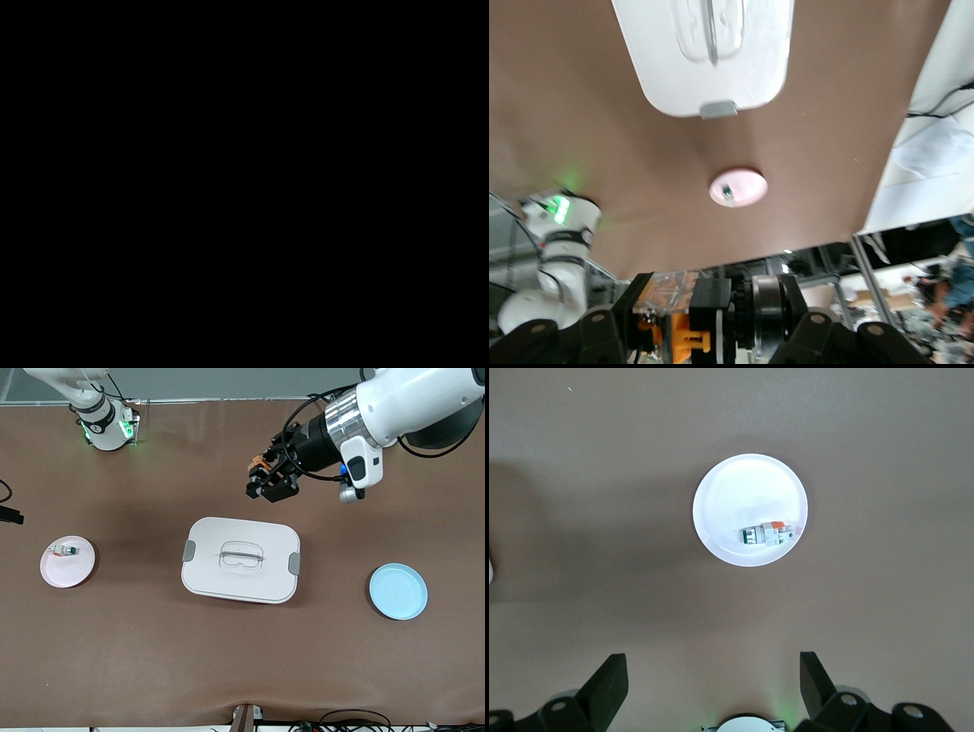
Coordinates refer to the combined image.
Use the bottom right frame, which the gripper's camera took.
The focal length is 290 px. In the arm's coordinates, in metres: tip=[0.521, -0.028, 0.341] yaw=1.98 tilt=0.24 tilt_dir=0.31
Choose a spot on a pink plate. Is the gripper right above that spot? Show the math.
Pink plate: at (731, 493)
Going straight down, the gripper lands at: (729, 515)
Error right in the image: about 0.005 m
Error up in the image: about 0.036 m
Image right, in the arm's axes = (cos(yaw), sin(yaw)) = (cos(1.98), sin(1.98)) = (-0.398, 0.917)
Image up, in the arm's axes = (-sin(yaw), cos(yaw)) = (-0.917, -0.398)
Move = error right * image right + error up * image up = 0.005 * (-0.398, 0.917) + 0.036 * (-0.917, -0.398) = (-0.035, -0.010) m
Target = tip + move = (0.521, -0.028) + (-0.035, -0.010) = (0.486, -0.038) m
Distance to move = sqrt((-0.035)^2 + (-0.010)^2) = 0.036 m
Lined up (within 0.02 m)? 0.036 >= 0.02, so no
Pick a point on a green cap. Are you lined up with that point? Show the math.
Green cap: at (769, 533)
Going straight down, the gripper lands at: (729, 515)
Error right in the image: about 0.064 m
Error up in the image: about -0.022 m
Image right, in the arm's axes = (cos(yaw), sin(yaw)) = (cos(1.98), sin(1.98)) = (-0.398, 0.917)
Image up, in the arm's axes = (-sin(yaw), cos(yaw)) = (-0.917, -0.398)
Move = error right * image right + error up * image up = 0.064 * (-0.398, 0.917) + (-0.022) * (-0.917, -0.398) = (-0.005, 0.067) m
Target = tip + move = (0.521, -0.028) + (-0.005, 0.067) = (0.516, 0.039) m
Distance to move = sqrt((-0.005)^2 + 0.067^2) = 0.067 m
Lined up (within 0.02 m)? 0.067 >= 0.02, so no
